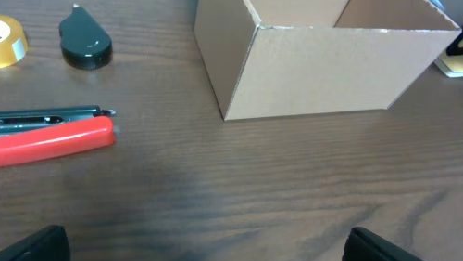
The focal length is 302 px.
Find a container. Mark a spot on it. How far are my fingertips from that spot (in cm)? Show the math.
Where the fingertips would meet: at (201, 243), depth ≈ 9.5 cm
Container: at (323, 72), depth ≈ 24.6 cm
Forward = object depth − fingertip depth = 24.6 − 9.5 = 15.1 cm
Right of the fingertips ≈ 9.9 cm
Down from the fingertips ≈ -8.7 cm
Straight-line distance = √(forward² + right² + down²) = √(15.1² + 9.9² + (-8.7)²) = 20.0 cm
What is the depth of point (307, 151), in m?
0.274
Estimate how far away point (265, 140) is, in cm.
27.2
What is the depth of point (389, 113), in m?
0.326
